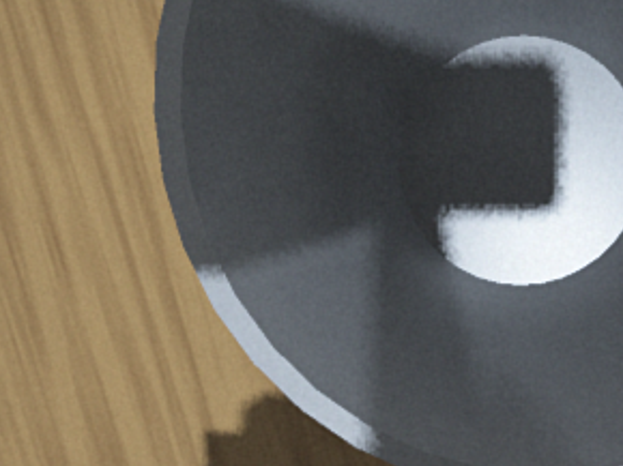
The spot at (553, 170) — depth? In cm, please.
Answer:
~17.8 cm.
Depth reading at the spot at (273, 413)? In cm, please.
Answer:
~19.9 cm.
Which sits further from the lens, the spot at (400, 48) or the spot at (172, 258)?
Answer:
The spot at (172, 258).
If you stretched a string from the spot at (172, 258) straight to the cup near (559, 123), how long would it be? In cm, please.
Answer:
~9.8 cm.
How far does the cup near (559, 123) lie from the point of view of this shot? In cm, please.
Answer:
~17.7 cm.
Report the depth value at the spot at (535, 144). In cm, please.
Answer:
~17.9 cm.
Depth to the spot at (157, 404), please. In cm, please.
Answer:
~20.5 cm.
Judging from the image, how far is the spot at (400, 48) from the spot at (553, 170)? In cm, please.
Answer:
~4.7 cm.
